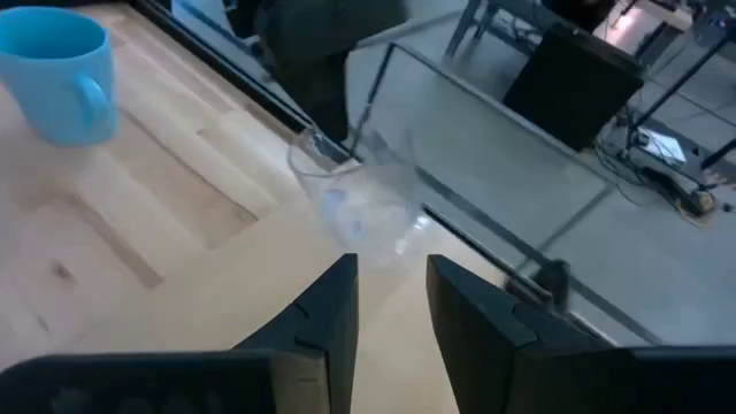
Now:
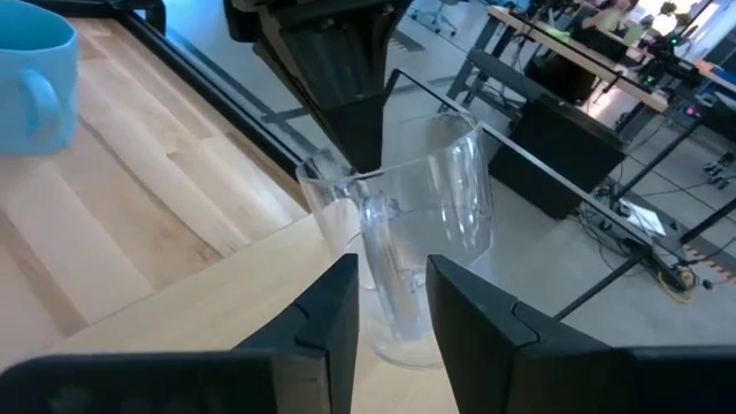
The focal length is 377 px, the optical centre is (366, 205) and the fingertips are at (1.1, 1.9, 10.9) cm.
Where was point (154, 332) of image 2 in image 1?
[208, 290]
